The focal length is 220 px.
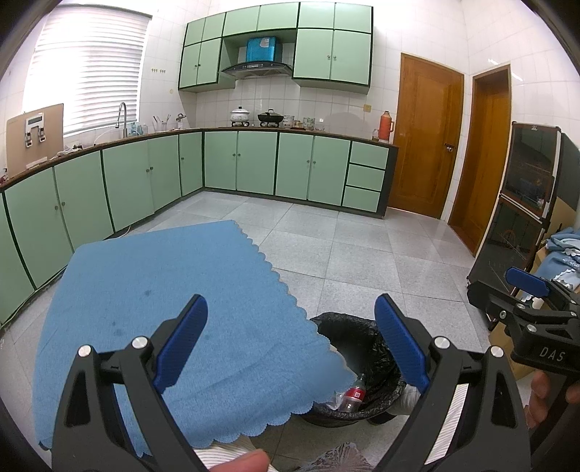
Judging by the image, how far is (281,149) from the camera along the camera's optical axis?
2.148m

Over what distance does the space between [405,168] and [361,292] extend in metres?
1.931

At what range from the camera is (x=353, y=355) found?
2.008 ft

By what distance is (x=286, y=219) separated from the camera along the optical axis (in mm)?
1985

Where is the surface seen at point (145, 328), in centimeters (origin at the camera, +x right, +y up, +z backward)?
(-24.9, -15.2, -29.5)

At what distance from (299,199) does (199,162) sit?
4.151 feet

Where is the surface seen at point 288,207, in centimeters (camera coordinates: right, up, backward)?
(-3.5, 32.3, -228.2)

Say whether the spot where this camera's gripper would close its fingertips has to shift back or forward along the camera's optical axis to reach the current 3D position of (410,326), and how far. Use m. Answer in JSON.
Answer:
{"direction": "back", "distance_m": 0.049}

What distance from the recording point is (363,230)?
1922mm

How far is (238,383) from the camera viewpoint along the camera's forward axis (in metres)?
0.248

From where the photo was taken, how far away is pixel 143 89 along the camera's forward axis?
1.631 m

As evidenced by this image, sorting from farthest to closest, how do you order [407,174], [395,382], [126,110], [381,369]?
[407,174] > [126,110] > [381,369] > [395,382]

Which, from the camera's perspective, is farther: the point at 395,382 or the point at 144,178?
the point at 144,178

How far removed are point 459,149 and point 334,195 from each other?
1.805m

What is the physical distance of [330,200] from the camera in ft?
7.416

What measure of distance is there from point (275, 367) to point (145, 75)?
287.9 cm

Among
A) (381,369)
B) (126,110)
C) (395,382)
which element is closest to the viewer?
(395,382)

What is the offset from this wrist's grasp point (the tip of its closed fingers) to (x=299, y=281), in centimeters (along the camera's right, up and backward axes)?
(4.0, -20.6, -111.8)

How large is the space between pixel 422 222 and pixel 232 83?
293.9 cm

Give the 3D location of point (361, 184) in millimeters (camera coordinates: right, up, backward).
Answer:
(690, 540, -2101)

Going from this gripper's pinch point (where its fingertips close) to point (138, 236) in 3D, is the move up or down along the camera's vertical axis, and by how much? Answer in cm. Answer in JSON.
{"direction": "up", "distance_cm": 4.2}

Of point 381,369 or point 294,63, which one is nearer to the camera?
point 381,369

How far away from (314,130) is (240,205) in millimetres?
1149

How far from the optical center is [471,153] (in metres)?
1.904

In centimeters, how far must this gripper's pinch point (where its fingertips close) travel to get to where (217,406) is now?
21.6

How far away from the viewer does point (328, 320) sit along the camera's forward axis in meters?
0.609

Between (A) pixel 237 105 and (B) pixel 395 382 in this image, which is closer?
(B) pixel 395 382
